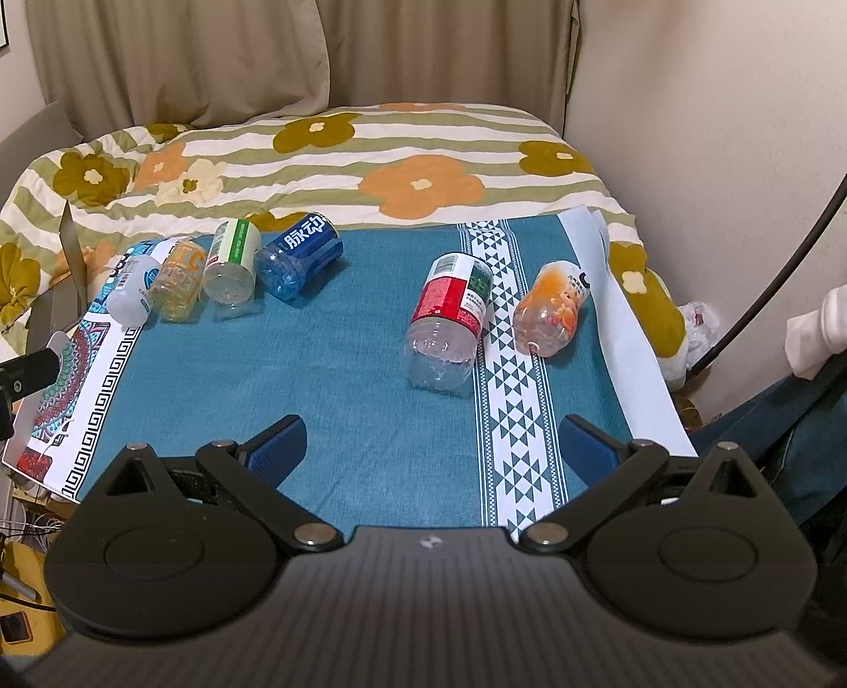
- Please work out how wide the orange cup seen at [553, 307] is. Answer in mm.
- Somewhere near 56 mm.
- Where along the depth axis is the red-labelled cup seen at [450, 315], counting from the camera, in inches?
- It's 12.9 in away.
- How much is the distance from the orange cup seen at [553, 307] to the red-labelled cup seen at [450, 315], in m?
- Roughly 0.093 m in a straight line.
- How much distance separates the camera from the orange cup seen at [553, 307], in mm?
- The camera is 337 mm from the orange cup seen at [553, 307].
